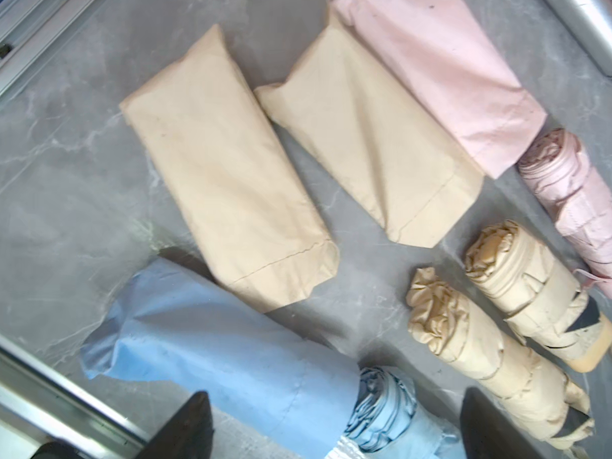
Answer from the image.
The along-axis distance from the fingertips to the light blue sleeve at pixel column 180, row 331 works out to 86 millimetres.
Compared with the fingertips, the light blue sleeve at pixel column 180, row 331 sits off to the side by 93 millimetres to the left.
